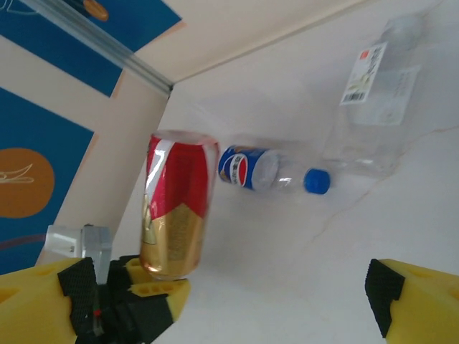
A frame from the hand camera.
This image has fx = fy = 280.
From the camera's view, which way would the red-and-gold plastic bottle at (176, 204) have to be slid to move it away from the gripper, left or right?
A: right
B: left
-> B: left
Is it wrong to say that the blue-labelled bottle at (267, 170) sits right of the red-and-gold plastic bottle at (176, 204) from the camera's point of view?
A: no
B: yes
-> A: no
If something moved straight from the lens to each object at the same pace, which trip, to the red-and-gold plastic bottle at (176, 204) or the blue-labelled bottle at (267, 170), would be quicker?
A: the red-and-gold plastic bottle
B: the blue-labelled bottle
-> A: the red-and-gold plastic bottle
